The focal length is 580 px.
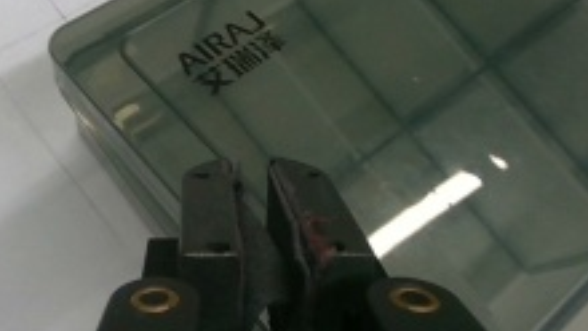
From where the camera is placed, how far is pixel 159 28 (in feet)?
0.501

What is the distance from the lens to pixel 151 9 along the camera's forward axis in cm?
15.3

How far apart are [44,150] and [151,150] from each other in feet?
0.203

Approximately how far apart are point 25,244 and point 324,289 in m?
0.114

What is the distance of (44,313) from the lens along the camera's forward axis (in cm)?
15.4

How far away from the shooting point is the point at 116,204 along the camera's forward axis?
0.171 m

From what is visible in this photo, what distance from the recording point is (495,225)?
0.201 meters

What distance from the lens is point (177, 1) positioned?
157 mm

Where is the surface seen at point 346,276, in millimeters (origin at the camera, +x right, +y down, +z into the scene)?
(7, 15, 80)

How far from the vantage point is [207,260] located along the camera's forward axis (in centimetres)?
7.9

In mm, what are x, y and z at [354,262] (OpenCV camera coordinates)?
(8, 13, 81)

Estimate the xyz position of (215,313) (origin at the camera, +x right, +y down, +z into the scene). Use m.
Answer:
(-0.011, 0.020, 0.078)

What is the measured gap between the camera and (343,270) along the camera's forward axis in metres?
0.080

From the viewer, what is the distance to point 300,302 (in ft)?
0.269
